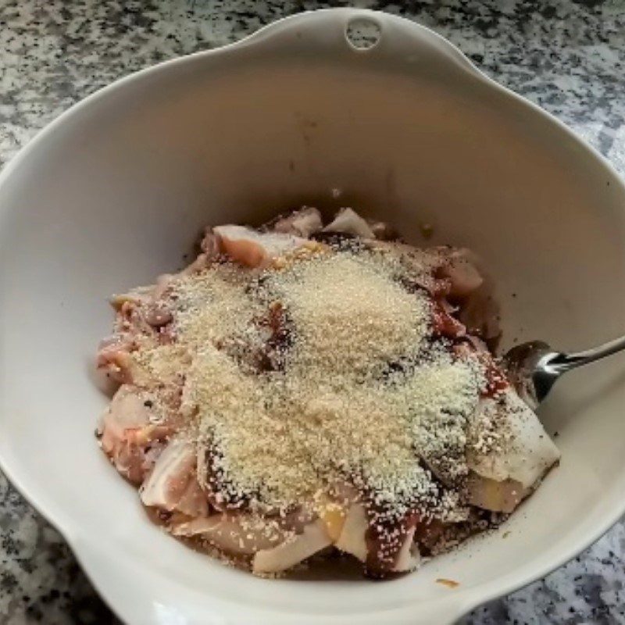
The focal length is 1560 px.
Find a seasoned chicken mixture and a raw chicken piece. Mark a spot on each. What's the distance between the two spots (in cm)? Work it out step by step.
Seasoned chicken mixture: at (319, 398), depth ≈ 56.5 cm
Raw chicken piece: at (508, 454), depth ≈ 56.3 cm
Difference across the image ≈ 7.1 cm
Depth difference = 56.5 - 56.3 = 0.2 cm
Total distance = √(difference across the image² + depth difference²) = √(7.1² + 0.2²) = 7.1 cm
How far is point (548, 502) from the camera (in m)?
0.557
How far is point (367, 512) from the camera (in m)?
0.545
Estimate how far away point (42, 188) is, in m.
0.596
